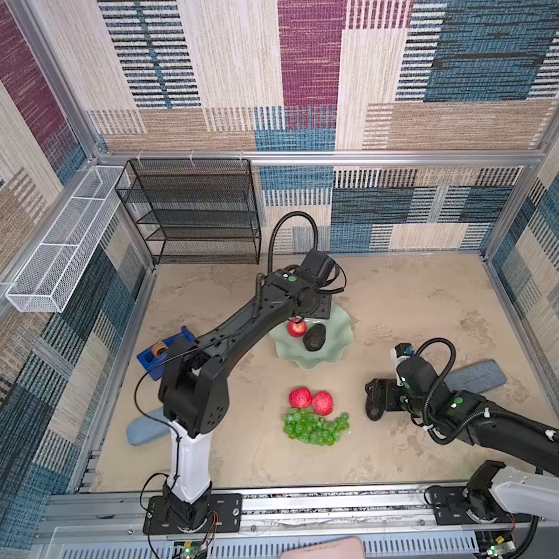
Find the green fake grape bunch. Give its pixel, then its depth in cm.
(303, 424), 82.7 cm
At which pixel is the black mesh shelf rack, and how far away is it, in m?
(189, 210), 1.131 m
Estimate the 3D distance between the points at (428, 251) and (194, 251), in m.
0.837
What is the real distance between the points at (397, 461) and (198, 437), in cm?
49.8
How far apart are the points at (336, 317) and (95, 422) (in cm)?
70.5
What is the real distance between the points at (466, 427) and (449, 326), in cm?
49.8
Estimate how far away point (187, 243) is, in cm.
121.0
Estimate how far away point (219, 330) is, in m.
0.544
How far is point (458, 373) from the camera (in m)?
0.928
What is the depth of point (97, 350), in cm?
96.1
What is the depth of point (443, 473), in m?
0.800
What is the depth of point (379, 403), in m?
0.786
